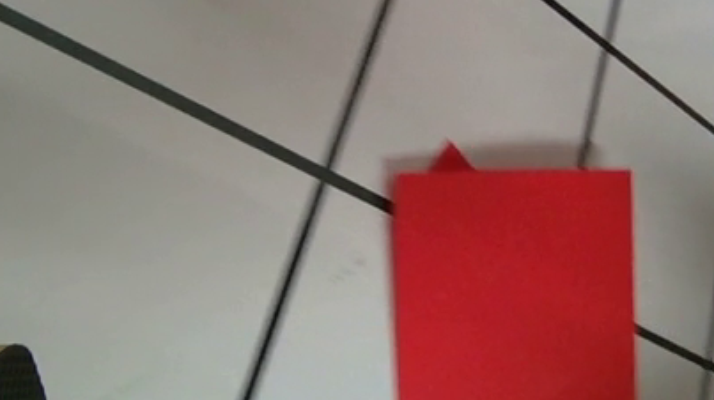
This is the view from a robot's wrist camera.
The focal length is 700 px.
Q: left or right to line up w/ the paper at pixel (516, 315)?
A: Right.
Q: fingertips to the paper at pixel (516, 315), forward component along the tool axis only?
A: 111 mm.
